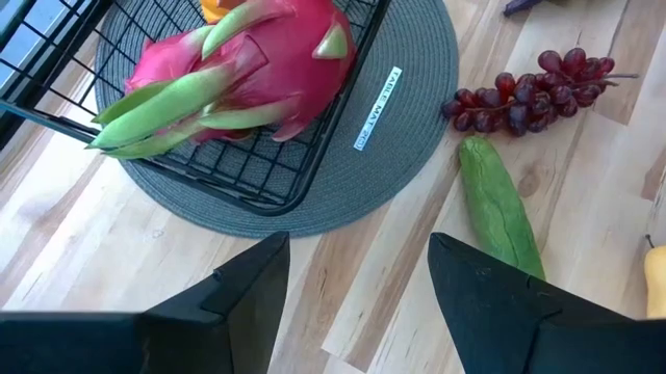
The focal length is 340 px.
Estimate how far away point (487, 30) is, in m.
0.351
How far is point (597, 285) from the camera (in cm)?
29.7
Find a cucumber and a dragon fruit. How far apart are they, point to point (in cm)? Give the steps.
Cucumber: at (501, 223), depth ≈ 27.5 cm
Dragon fruit: at (248, 73), depth ≈ 19.7 cm
Offset in the image plane ≈ 21.0 cm
Depth offset = 27.5 - 19.7 = 7.8 cm
Straight-line distance = √(offset in the image plane² + depth offset²) = √(21.0² + 7.8²) = 22.4 cm
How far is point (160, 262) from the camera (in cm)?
30.3
